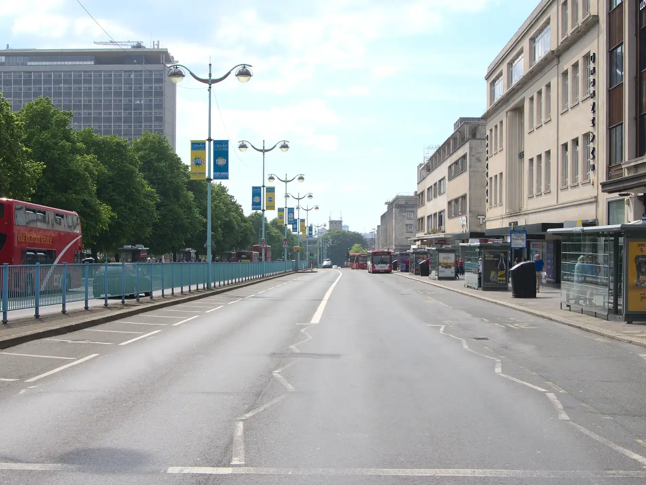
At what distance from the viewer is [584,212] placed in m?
32.2

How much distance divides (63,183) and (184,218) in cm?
1942

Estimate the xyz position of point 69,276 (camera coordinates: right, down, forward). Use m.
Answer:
(-6.88, 0.92, 17.97)

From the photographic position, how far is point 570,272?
1979 cm

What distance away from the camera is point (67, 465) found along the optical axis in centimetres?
535

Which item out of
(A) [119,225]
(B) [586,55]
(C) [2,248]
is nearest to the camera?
(C) [2,248]

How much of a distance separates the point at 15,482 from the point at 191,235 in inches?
2502

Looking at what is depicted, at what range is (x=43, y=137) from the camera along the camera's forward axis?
144ft

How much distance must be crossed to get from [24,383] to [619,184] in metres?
21.7

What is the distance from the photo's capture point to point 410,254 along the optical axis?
249 feet

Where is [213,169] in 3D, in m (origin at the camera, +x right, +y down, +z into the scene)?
(-5.23, -3.52, 31.54)

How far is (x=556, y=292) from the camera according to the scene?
98.8ft

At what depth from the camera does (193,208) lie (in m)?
65.6

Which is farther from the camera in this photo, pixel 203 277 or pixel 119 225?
pixel 119 225

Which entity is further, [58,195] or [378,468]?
[58,195]

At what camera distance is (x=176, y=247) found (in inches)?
2631

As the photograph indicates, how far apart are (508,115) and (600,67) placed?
636 inches

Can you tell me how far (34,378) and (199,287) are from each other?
25.6m

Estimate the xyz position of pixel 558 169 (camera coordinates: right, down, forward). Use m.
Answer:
(13.02, -4.00, 35.88)

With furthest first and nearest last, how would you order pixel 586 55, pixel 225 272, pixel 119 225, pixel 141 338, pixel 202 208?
1. pixel 202 208
2. pixel 119 225
3. pixel 225 272
4. pixel 586 55
5. pixel 141 338

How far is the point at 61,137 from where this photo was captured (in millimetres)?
45139

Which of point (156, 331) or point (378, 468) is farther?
point (156, 331)

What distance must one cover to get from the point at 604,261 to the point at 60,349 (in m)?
13.4
